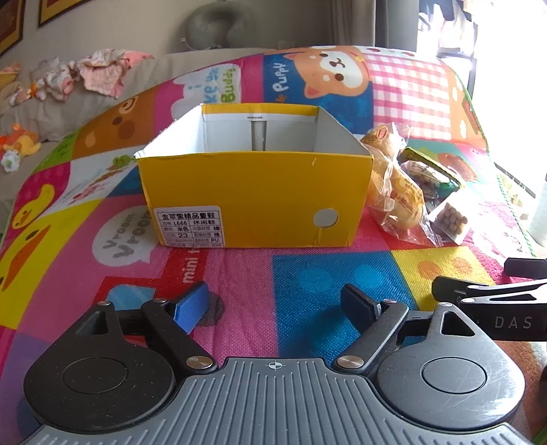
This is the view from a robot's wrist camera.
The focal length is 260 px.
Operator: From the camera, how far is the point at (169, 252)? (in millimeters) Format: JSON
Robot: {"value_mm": 188}
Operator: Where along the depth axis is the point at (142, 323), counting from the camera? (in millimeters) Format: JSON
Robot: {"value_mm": 88}
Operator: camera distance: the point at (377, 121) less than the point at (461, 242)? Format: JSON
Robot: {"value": false}
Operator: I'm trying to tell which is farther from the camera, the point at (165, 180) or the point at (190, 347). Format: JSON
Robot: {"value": "point at (165, 180)"}
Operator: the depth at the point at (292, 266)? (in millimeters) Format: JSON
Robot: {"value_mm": 183}
